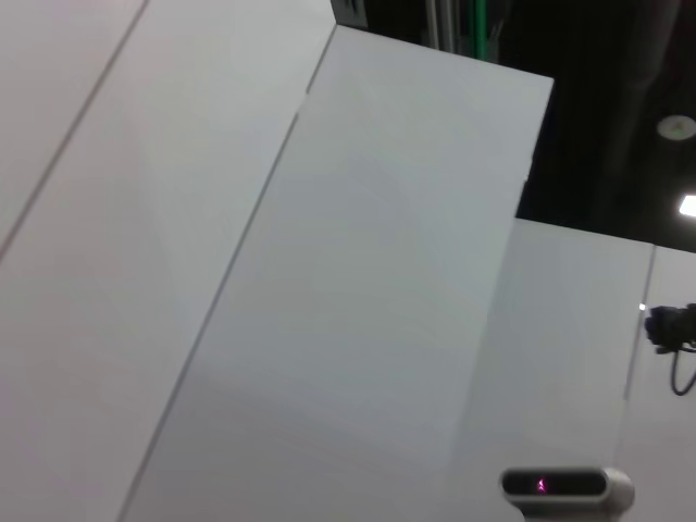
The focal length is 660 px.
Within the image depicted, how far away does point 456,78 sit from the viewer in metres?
1.128

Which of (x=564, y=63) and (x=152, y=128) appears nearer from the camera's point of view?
(x=152, y=128)

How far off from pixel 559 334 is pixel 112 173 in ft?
3.554

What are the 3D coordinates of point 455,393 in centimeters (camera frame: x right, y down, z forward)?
(15.7, 17.8, 91.3)

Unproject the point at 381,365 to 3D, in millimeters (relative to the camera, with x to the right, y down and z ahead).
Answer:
(57, 144, 932)

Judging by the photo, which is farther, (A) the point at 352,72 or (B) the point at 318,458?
(A) the point at 352,72

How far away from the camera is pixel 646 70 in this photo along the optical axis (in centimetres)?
307.0

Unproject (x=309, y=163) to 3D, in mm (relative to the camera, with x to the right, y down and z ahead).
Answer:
(-50, -161, 1056)

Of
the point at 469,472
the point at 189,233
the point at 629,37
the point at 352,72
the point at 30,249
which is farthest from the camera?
the point at 629,37

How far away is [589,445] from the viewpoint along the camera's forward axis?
1.368m

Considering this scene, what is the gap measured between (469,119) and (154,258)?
0.563 m

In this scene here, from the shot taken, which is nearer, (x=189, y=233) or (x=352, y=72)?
(x=189, y=233)

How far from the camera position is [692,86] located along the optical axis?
10.379ft

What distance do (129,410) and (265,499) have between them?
211mm

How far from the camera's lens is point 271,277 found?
38.73 inches

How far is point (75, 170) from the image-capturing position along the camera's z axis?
2.204ft

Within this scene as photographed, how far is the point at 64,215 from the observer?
26.43 inches

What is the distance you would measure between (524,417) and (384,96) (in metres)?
0.752

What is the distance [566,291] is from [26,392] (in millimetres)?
1185

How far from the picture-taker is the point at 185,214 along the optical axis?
33.96 inches

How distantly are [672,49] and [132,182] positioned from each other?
2.979 metres

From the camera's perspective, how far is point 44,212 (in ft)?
2.121

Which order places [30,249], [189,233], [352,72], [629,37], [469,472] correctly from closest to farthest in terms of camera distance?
[30,249], [189,233], [352,72], [469,472], [629,37]
